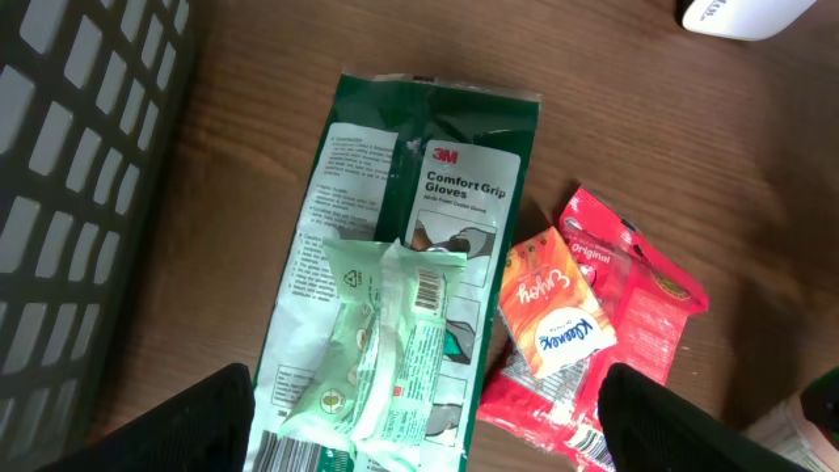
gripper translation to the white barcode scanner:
Right: 25.9 cm / up: 7.9 cm / forward: 30.4 cm.
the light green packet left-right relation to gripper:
Left.
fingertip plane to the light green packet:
8.4 cm.
